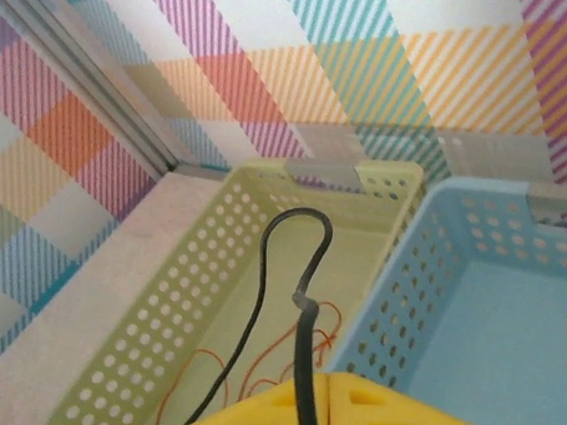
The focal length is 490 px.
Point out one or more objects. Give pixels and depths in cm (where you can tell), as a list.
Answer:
- black cable (327, 238)
- yellow basket (196, 276): 46.3 cm

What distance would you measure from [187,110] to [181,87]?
0.145 ft

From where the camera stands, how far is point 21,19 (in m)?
0.643

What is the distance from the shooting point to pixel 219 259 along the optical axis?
1.576 ft

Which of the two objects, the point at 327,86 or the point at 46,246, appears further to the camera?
the point at 46,246

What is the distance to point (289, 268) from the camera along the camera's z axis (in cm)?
47.4

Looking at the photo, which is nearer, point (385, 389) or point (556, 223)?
point (385, 389)

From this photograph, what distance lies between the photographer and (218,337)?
461 mm

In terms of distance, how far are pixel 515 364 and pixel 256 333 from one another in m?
0.221

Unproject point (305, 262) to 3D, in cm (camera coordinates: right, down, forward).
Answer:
(2.2, 4.8, 46.8)

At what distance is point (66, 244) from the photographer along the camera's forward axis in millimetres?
736

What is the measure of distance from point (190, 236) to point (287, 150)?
0.161 meters

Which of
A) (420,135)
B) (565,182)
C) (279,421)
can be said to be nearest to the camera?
(279,421)

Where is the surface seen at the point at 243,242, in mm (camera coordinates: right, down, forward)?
(-39, 30, 500)

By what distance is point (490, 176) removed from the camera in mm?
385

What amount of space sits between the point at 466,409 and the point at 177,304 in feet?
0.860

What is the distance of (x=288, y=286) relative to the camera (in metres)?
0.460

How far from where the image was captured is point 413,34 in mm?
327
